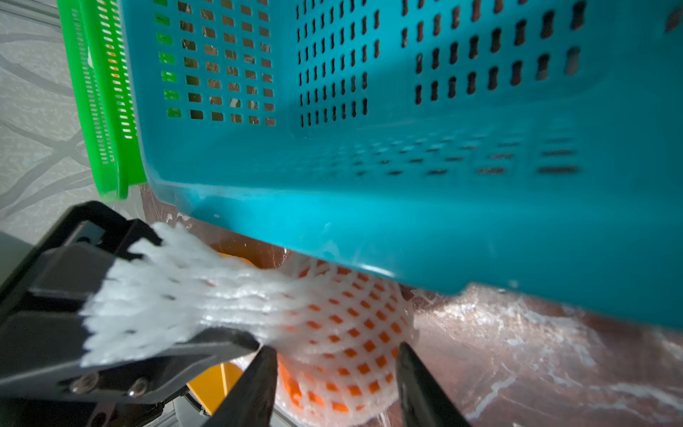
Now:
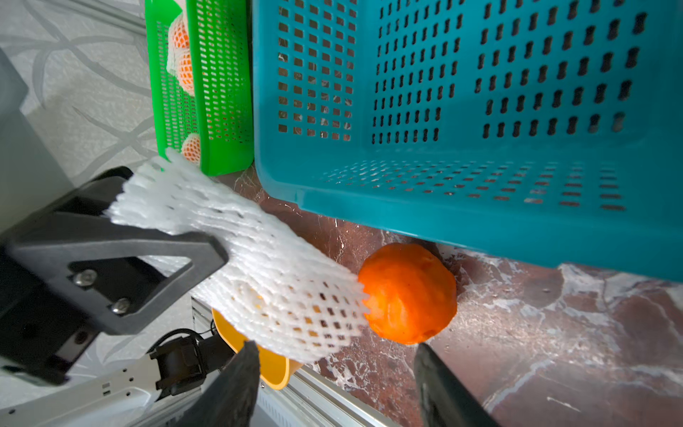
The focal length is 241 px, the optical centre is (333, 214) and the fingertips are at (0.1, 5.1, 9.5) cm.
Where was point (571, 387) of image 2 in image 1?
[540, 412]
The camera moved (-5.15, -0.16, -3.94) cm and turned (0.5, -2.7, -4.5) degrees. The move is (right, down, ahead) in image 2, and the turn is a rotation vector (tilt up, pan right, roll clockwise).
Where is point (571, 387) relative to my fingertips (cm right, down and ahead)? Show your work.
Match in image 1: (540, 412)
Lens distortion: small
Corrected for the turn = (540, 412) rotated by (-0.5, 2.7, 4.5) degrees = (545, 441)
Disparity in y = 441 − 387 = 54 px
Pixels from centre = 441 − 214 = 227 px
Depth = (focal length × move down − pixels from centre × move ahead) ÷ disparity = (241 × (-0.16) − 227 × (-3.94)) ÷ 54 = (-38.56 − (-894.38)) ÷ 54 = 855.82 ÷ 54 = 15.8 cm
Right of the camera ≈ 15.7 cm
Down from the camera ≈ 10.6 cm
Offset = (right, down, depth) − fingertips = (15.7, 10.6, 15.8) − (0.1, 5.1, 9.5) = (15.6, 5.5, 6.3) cm
If I closed now, would that point be between the fingertips? no
